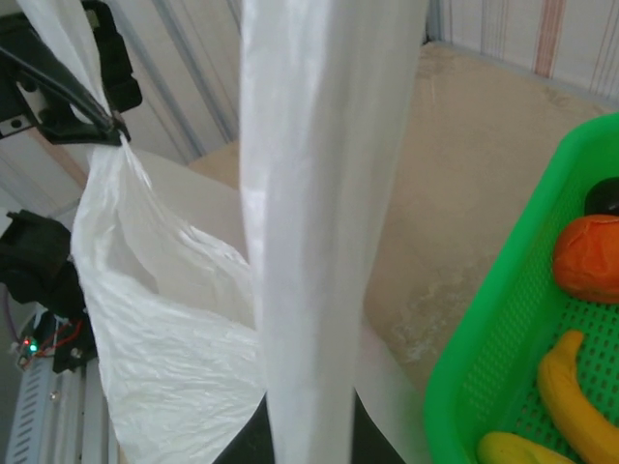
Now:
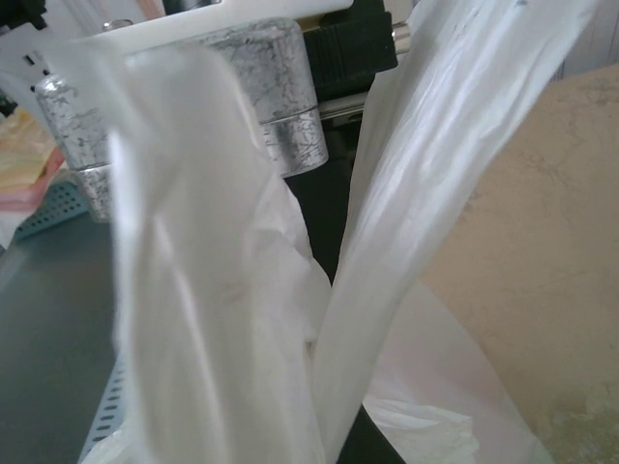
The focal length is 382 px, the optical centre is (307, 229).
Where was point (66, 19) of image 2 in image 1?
out of view
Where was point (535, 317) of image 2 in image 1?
[385, 243]
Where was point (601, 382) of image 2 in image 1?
[434, 270]
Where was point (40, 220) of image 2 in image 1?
out of view
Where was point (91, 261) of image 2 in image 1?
out of view
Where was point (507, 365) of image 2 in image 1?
[373, 282]
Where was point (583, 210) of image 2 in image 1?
[402, 160]
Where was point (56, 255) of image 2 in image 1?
out of view
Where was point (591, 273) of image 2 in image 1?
[415, 201]
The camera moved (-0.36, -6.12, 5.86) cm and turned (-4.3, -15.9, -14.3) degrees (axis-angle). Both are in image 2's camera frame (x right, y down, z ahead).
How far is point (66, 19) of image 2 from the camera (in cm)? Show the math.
In image 1: out of view, so can't triangulate
Estimated depth ≈ 61.3 cm
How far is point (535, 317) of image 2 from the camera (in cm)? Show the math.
In image 1: (385, 243)
Lens distortion: small
With the camera's turn undone = (385, 243) rotated by (4.3, 15.9, 14.3) degrees = (501, 249)
Disparity in y = 249 − 317 = -68 px
Pixels from centre = 249 − 229 = 20 px
Depth = (focal length × move down − pixels from centre × move ahead) / disparity = (382 × (-6.12) − 20 × 5.86) / (-68) = (-2337.84 − 117.2) / (-68) = -2455.04 / (-68) = 36.1 cm
